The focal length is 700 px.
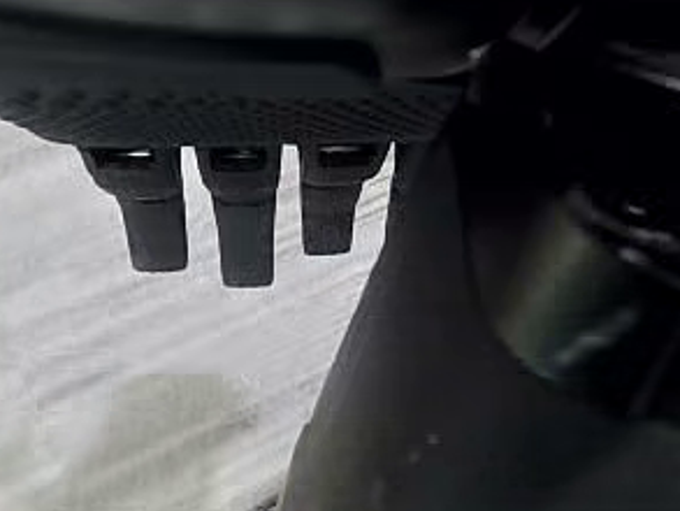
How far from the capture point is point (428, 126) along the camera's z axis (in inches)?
3.06

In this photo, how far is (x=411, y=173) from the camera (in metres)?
0.086

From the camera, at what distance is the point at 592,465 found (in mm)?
74

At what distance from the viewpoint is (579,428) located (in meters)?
0.071

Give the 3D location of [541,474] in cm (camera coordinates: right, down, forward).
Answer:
(2.1, 2.3, 7.6)

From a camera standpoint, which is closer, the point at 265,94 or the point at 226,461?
the point at 265,94

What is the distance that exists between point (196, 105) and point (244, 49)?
0.012 m

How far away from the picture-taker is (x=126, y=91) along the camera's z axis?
0.068 metres

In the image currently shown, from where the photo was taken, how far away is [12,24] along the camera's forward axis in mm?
59

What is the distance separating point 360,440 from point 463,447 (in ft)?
0.051

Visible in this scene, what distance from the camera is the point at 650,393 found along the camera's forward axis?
6.8 centimetres

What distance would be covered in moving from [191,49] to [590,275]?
0.041 meters

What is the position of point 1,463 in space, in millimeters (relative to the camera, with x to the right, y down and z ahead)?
(-285, 175, 575)

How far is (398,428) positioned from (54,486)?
1.903ft

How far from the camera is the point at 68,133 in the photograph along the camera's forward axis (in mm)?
81

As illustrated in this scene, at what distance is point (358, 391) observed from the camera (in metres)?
0.089

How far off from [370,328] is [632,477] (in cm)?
3.2

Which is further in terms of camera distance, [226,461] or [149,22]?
[226,461]

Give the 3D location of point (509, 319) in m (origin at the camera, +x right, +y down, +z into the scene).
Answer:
(0.016, 0.006, 0.070)

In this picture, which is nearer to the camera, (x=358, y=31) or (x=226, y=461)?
(x=358, y=31)

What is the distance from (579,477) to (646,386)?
1.3 cm
